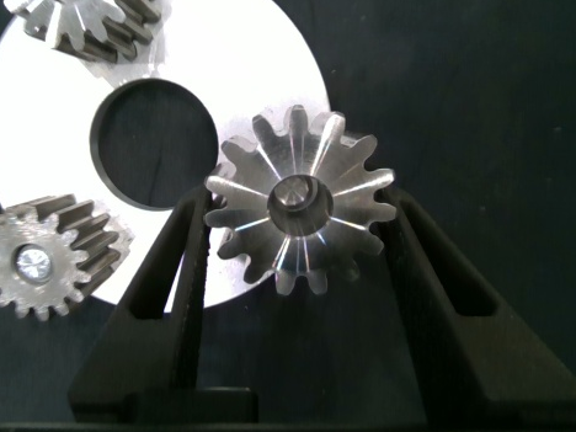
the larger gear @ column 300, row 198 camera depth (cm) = 10
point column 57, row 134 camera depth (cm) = 15
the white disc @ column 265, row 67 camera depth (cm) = 14
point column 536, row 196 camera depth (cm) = 16
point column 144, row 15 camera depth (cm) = 13
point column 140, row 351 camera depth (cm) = 7
